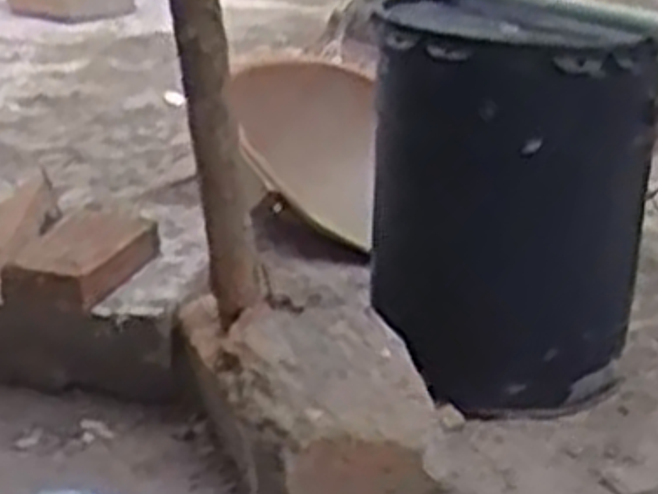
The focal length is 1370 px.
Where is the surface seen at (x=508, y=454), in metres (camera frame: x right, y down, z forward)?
(0.167, 0.194, 1.261)

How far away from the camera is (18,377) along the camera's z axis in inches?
56.75

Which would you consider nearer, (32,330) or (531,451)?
(531,451)

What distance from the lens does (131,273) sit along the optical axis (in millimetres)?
1453

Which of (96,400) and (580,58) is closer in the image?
(580,58)

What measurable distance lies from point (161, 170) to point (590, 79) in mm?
1107

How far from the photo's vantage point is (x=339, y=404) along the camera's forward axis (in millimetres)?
1163

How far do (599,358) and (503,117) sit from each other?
0.266m

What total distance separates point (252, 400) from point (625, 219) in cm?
45.9

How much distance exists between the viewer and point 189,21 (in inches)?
48.50

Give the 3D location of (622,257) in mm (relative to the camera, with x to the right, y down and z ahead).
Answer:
(300, 10, 1384)

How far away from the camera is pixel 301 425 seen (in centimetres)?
111.5

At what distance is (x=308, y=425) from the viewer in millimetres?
1113

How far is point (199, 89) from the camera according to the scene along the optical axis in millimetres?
1264

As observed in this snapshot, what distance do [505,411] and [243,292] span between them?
28.4cm

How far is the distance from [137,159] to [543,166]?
1.152m

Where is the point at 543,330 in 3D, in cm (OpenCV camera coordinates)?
(20.6, 8.0, 130.3)

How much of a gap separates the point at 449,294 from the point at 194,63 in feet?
1.090

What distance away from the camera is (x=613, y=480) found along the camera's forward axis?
117.6 cm

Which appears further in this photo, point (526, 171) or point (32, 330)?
point (32, 330)

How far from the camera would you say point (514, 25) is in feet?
4.599
